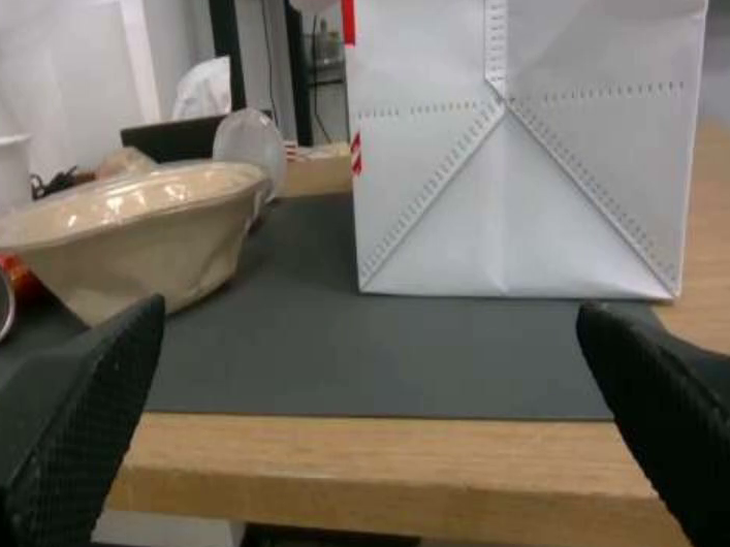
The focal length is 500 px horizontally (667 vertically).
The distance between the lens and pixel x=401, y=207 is 12.8 in.
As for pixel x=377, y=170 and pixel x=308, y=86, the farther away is pixel x=308, y=86.
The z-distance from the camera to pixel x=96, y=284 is 12.4 in.
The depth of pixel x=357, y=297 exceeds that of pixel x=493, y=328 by 2.1 in.
